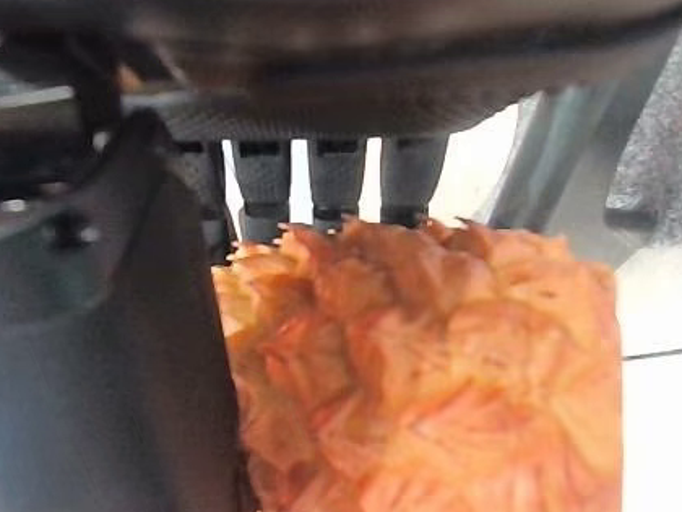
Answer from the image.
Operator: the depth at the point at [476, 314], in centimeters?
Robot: 9.0 cm.
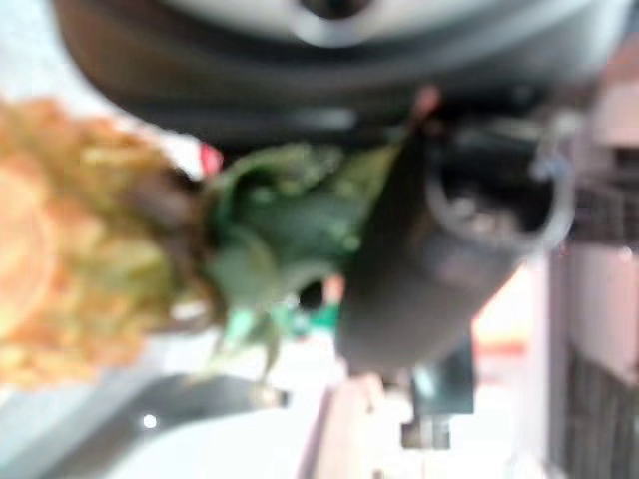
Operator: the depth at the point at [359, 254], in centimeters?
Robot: 6.8 cm.
